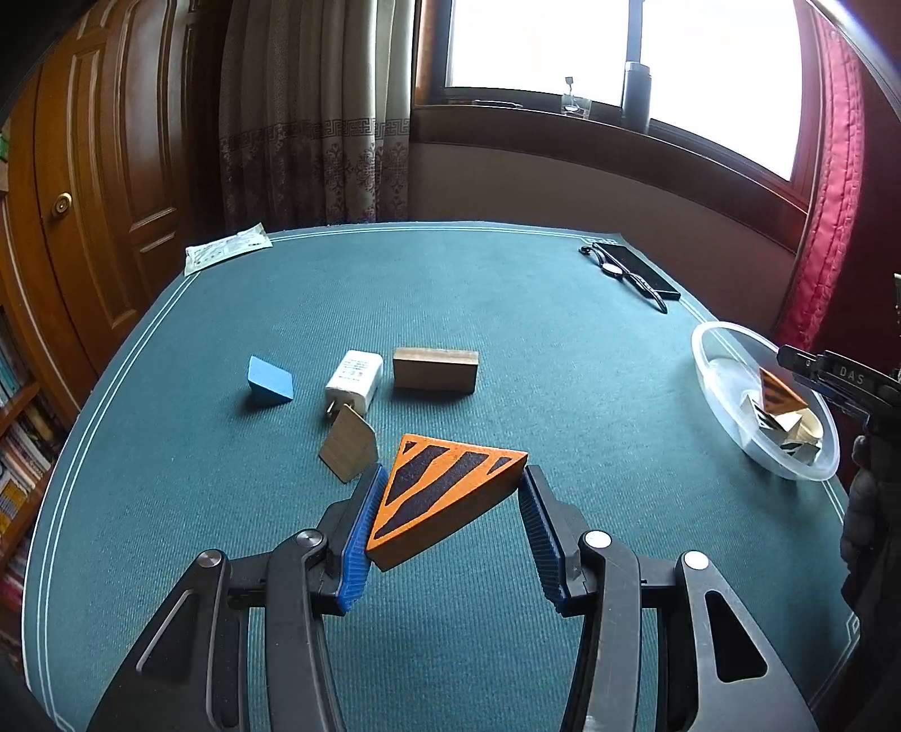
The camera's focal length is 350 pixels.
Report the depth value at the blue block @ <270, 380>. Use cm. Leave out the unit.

22.9

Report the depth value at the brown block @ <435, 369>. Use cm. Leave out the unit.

24.1

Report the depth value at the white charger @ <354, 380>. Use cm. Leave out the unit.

22.6

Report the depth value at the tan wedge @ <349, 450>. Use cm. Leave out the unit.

19.3

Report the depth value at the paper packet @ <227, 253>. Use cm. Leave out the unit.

41.6

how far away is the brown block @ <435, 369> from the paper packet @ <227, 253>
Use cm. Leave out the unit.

41.2

